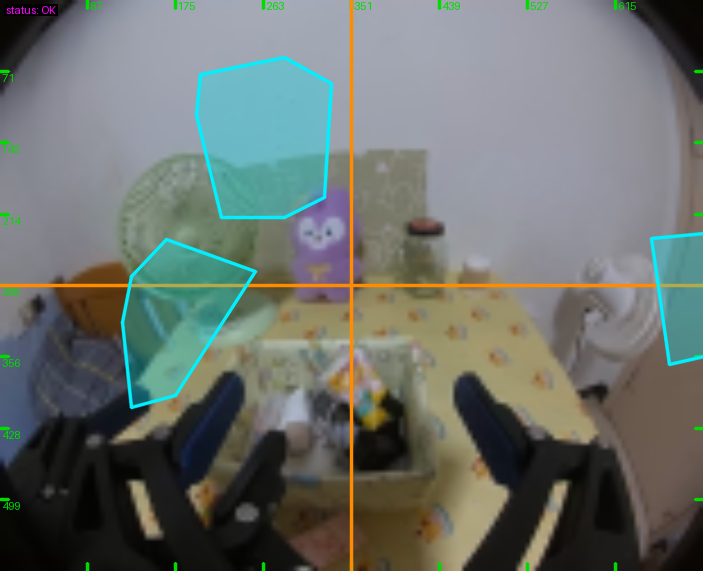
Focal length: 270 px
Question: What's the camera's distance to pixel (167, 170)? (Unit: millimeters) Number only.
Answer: 251

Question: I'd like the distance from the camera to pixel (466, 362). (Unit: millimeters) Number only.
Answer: 352

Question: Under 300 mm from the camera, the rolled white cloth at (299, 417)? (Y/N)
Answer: Y

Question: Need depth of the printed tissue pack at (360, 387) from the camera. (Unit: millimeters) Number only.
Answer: 239

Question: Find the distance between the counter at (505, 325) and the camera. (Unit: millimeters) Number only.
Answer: 410

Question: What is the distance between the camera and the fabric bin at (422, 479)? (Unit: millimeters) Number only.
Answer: 145

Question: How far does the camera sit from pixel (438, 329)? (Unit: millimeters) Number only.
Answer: 426

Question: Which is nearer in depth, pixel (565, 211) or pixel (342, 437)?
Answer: pixel (342, 437)

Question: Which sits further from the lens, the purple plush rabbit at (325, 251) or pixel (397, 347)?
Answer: purple plush rabbit at (325, 251)

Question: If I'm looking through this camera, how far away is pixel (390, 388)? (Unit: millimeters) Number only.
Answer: 293

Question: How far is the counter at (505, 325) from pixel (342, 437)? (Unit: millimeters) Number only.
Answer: 334

